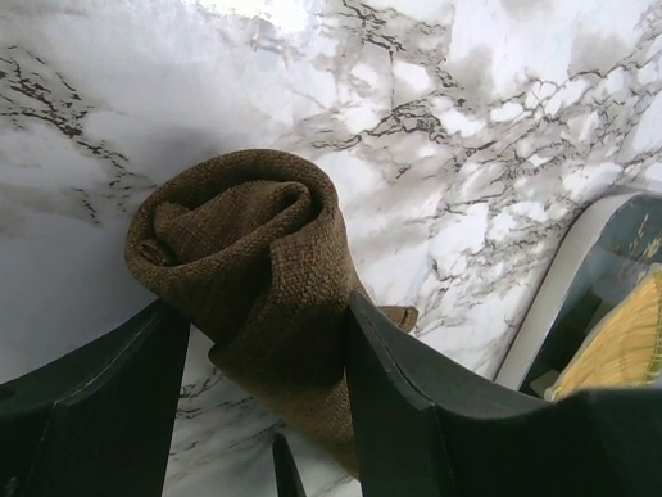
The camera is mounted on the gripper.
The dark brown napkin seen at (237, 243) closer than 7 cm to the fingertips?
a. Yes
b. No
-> a
